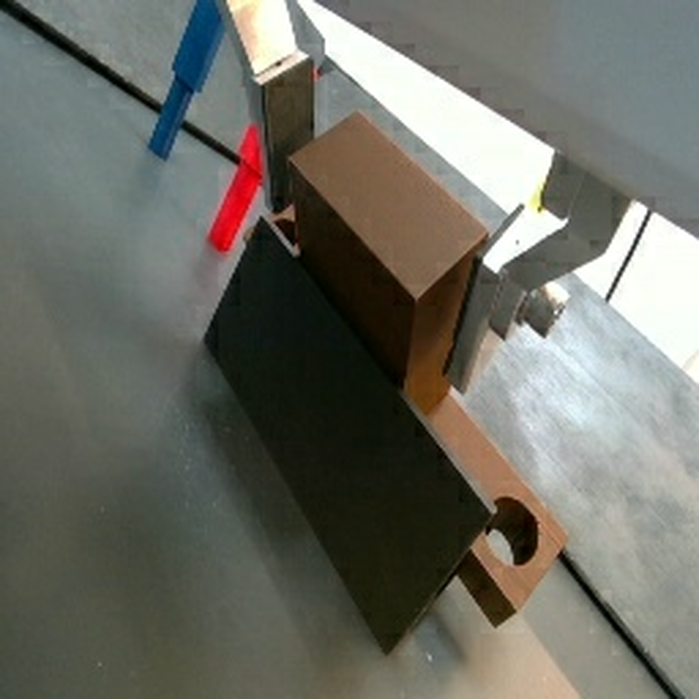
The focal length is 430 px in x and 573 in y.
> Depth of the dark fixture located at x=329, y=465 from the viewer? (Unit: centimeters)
14.9 cm
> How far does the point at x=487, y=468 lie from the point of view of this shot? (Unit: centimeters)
16.8 cm
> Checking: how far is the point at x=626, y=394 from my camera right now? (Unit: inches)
14.6 in
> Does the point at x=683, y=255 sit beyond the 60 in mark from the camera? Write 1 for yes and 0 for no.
0
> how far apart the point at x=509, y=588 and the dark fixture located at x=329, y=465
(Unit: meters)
0.071 m
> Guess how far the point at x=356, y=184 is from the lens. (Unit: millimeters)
134 mm
